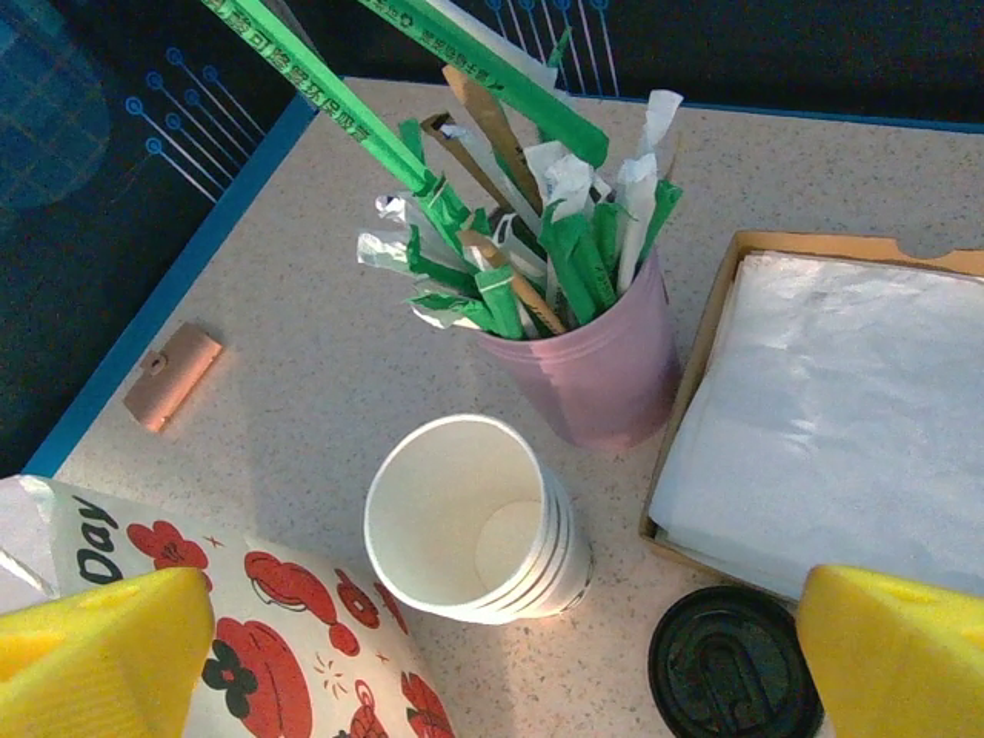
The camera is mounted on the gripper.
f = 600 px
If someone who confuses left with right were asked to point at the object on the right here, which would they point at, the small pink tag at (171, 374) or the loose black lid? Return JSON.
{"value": "the small pink tag"}

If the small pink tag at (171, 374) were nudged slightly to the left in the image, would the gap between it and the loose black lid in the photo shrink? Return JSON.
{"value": "no"}

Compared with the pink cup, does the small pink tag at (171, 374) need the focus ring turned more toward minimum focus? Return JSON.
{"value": "no"}

